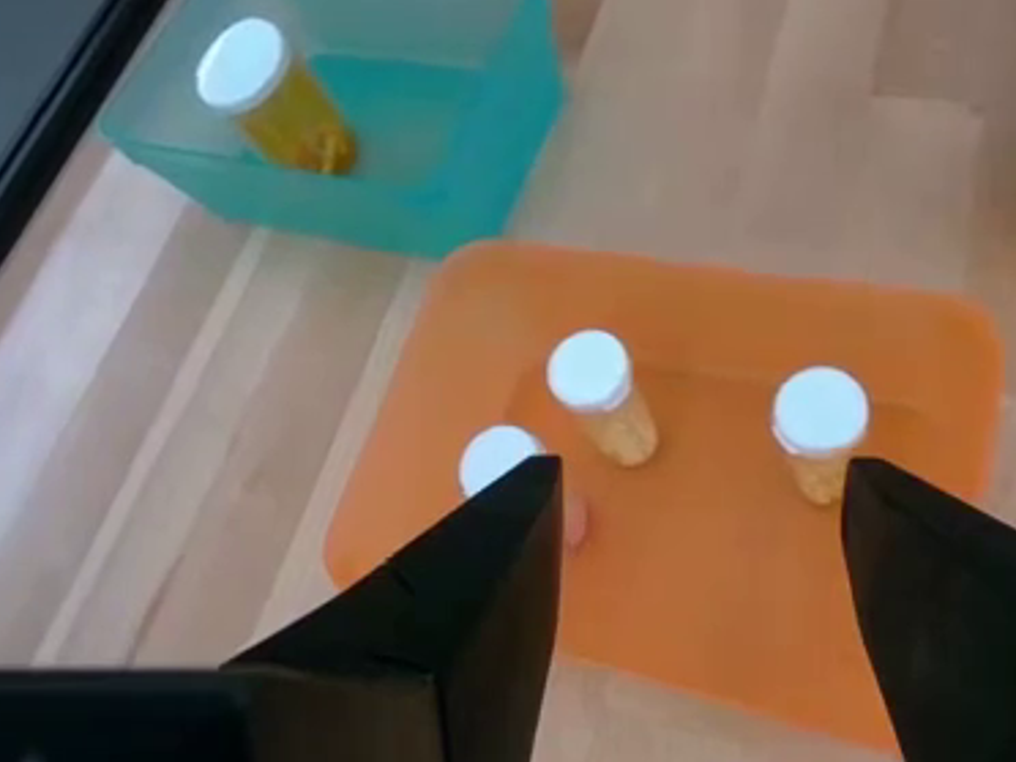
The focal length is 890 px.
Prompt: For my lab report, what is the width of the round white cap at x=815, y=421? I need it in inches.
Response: About 1.0 inches.

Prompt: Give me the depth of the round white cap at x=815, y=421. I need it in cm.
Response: About 25.5 centimetres.

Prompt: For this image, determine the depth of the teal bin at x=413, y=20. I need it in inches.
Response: About 17.1 inches.

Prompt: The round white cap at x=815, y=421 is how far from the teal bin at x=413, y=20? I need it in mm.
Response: About 302 millimetres.

